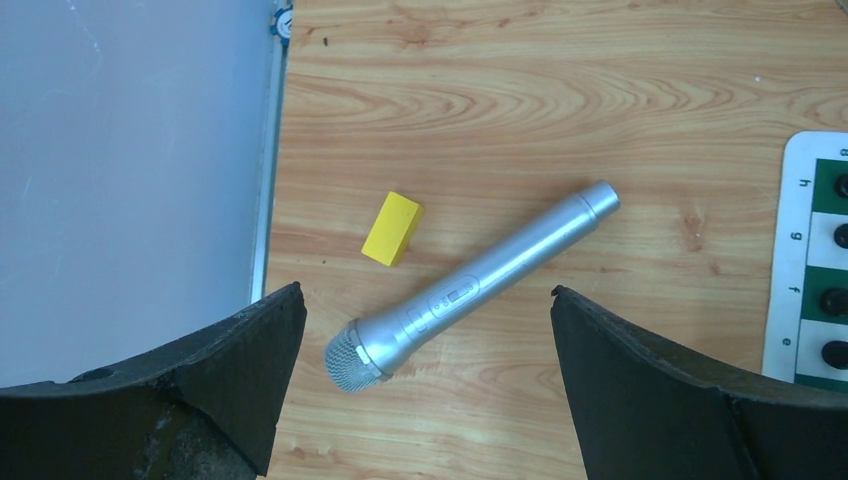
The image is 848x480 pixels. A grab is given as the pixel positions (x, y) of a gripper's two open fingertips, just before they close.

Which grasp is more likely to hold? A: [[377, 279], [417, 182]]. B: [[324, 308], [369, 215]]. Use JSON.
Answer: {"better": "A", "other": "slips"}

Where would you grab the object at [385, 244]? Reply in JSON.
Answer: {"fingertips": [[370, 218], [423, 244]]}

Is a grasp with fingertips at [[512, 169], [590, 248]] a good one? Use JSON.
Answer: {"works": false, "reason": "off_balance"}

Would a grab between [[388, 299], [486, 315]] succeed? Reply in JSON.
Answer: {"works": false, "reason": "slips"}

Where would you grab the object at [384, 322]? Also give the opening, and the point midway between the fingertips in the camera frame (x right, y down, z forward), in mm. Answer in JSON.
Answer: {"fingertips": [[454, 251], [492, 316]], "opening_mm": 55, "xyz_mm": [31, 29, 319]}

